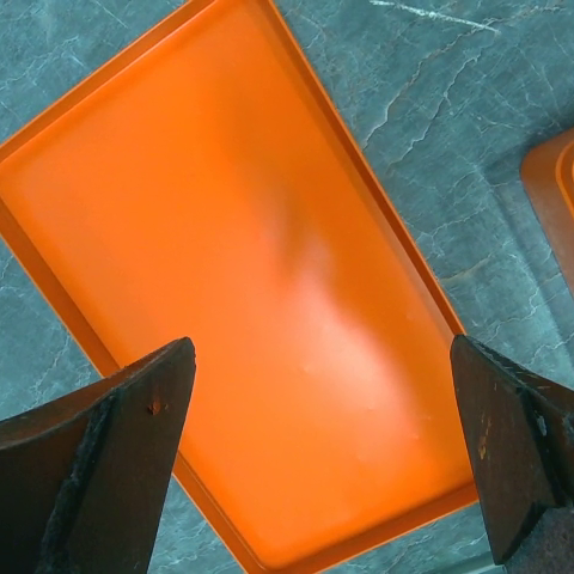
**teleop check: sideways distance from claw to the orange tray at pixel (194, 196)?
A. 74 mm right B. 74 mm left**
B

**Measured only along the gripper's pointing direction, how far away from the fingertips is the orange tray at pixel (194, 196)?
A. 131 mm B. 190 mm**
A

